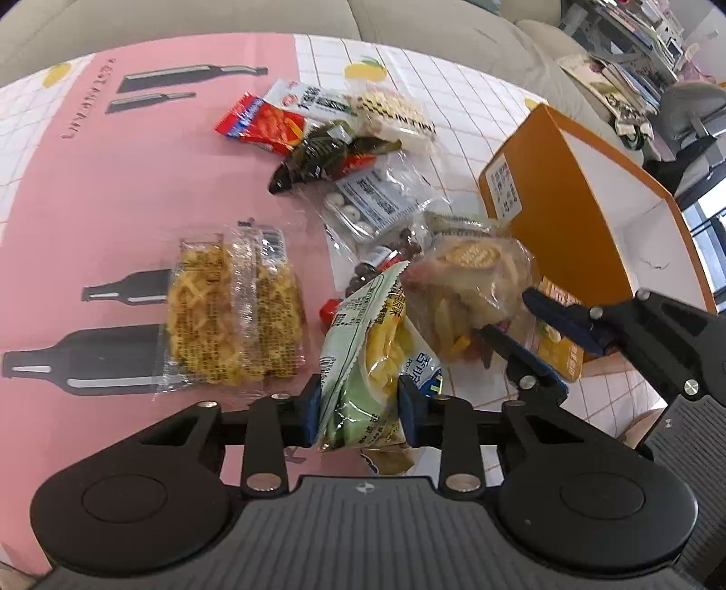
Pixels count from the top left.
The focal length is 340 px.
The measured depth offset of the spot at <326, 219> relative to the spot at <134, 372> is 8.1 centimetres.
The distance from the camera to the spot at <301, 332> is 19.2 centimetres.
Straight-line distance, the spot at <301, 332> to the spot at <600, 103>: 108.6 centimetres.
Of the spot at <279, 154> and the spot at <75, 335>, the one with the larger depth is the spot at <279, 154>.
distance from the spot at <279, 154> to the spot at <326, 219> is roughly 7.6 centimetres
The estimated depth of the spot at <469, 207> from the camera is 30.4 centimetres.
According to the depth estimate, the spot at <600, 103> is 69.4 centimetres from the camera.
